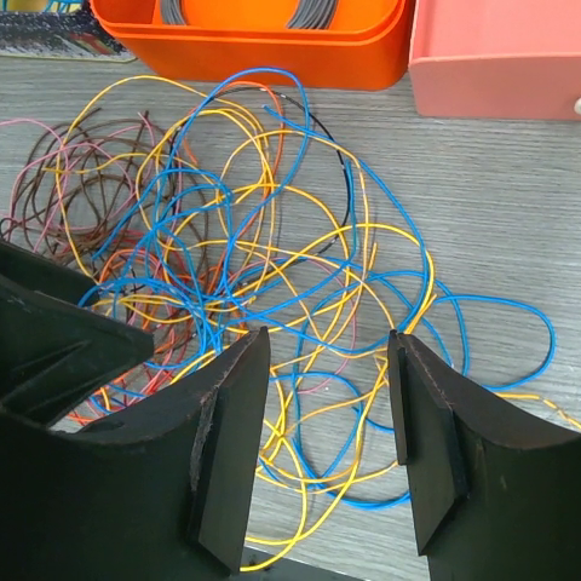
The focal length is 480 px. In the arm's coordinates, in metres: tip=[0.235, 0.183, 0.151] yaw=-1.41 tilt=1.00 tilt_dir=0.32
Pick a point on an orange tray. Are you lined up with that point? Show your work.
Orange tray: at (230, 36)
Where the gripper would land if it went straight down: (388, 343)
Error right in the image ≈ -0.077 m
Error up in the image ≈ 0.167 m
Image right, in the arm's axes = (cos(yaw), sin(yaw)) = (cos(-1.41), sin(-1.41)) = (0.160, -0.987)
Image up, in the arm's axes = (-sin(yaw), cos(yaw)) = (0.987, 0.160)
Move = error right × image right + error up × image up = -0.077 × (0.160, -0.987) + 0.167 × (0.987, 0.160) = (0.153, 0.103) m
New position = tip + move = (0.235, 0.183) + (0.153, 0.103) = (0.388, 0.286) m
Length of the move = √(0.153² + 0.103²) = 0.184 m
Lined up (within 0.02 m)? 0.184 ≥ 0.02, so no
